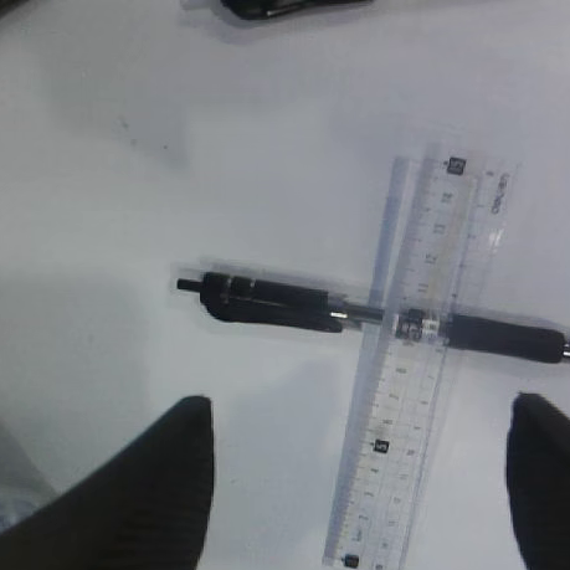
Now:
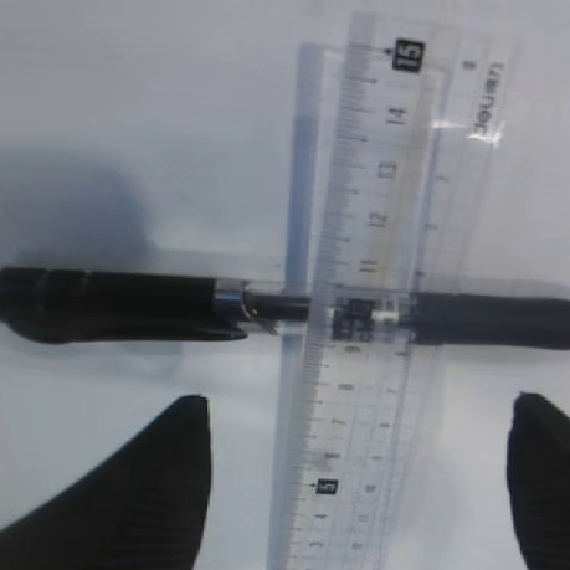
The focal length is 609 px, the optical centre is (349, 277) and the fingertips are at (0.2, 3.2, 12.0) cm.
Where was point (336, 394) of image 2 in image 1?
[394, 375]
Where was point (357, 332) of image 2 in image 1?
[411, 332]
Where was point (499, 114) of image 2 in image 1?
[507, 202]
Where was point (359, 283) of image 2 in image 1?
[416, 299]
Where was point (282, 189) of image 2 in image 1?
[375, 238]
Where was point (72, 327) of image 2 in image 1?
[242, 311]
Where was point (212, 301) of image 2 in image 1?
[326, 304]
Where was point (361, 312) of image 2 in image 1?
[416, 318]
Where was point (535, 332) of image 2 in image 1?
[527, 345]
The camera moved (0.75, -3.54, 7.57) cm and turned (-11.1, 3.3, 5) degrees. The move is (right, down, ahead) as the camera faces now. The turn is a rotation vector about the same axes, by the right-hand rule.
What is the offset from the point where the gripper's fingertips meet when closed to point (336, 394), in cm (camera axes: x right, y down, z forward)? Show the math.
Match in image 1: (394, 375)
Lens distortion: small
Without the rotation = (394, 375) rotated by (11.1, -3.3, -5) degrees = (362, 253)
Disparity in y = 253 - 394 = -141 px
Pixels from centre = 253 - 277 = -24 px
Depth = (focal length * move down - pixels from centre * move ahead) / disparity = (609 * (-3.54) - (-24) * 7.57) / (-141) = (-2155.86 - (-181.68)) / (-141) = -1974.18 / (-141) = 14.0 cm
Right of the camera = (x - centre x) * depth / focal length = (336 - 349) * 14.0 / 609 = -0.3 cm
Down from the camera = (y - centre y) * depth / focal length = (394 - 277) * 14.0 / 609 = 2.7 cm
From the fingertips = (right, down, depth) - fingertips = (-0.3, 2.7, 14.0) - (0.2, 3.2, 12.0) = (-0.5, -0.5, 2.0) cm
Between the fingers? no
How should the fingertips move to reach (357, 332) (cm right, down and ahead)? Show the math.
Match in image 1: (411, 332)
Lens distortion: small
Without the rotation = (411, 332) rotated by (11.1, -3.3, -5) degrees = (375, 210)
Disparity in y = 210 - 332 = -122 px
Pixels from centre = 210 - 277 = -67 px
Depth = (focal length * move down - pixels from centre * move ahead) / disparity = (609 * (-3.54) - (-67) * 7.57) / (-122) = (-2155.86 - (-507.19)) / (-122) = -1648.67 / (-122) = 13.5 cm
Right of the camera = (x - centre x) * depth / focal length = (357 - 349) * 13.5 / 609 = 0.2 cm
Down from the camera = (y - centre y) * depth / focal length = (332 - 277) * 13.5 / 609 = 1.2 cm
From the fingertips = (right, down, depth) - fingertips = (0.2, 1.2, 13.5) - (0.2, 3.2, 12.0) = (0.0, -2.0, 1.5) cm
Between the fingers? no
